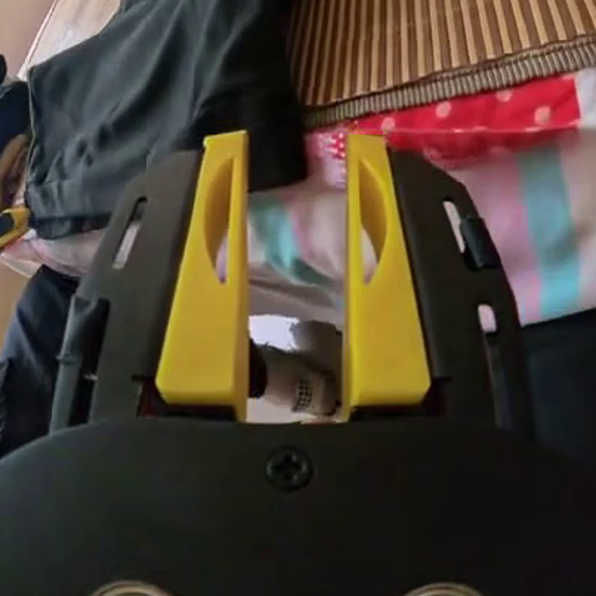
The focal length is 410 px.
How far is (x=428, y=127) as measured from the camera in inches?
7.99

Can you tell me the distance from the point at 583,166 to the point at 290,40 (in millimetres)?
229

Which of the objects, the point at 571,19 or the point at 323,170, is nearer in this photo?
the point at 571,19

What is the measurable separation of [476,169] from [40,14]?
7.831ft

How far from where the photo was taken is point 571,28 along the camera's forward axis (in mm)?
149

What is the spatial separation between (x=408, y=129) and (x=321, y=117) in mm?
63

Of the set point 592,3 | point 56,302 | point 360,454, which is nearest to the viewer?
point 360,454

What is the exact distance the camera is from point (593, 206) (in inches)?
6.50

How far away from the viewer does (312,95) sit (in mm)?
250

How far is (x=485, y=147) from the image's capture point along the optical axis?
0.618ft

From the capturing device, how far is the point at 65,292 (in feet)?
2.226

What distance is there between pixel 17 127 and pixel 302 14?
74.0 centimetres

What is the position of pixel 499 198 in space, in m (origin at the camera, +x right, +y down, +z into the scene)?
(0.103, -0.044, 0.194)

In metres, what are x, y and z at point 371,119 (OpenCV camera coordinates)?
(0.044, -0.102, 0.224)

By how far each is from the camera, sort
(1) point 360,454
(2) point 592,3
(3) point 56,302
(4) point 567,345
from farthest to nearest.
(3) point 56,302
(4) point 567,345
(2) point 592,3
(1) point 360,454

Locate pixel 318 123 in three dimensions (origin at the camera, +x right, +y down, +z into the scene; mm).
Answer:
(14, -109, 246)

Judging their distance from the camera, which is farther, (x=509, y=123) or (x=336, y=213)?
(x=336, y=213)

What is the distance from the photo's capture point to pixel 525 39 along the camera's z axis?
164 mm

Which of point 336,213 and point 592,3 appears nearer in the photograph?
point 592,3

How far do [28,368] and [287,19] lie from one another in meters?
0.609

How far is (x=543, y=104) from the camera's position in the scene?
0.165m

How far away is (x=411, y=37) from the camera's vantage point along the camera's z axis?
208mm

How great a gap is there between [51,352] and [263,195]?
50.0cm
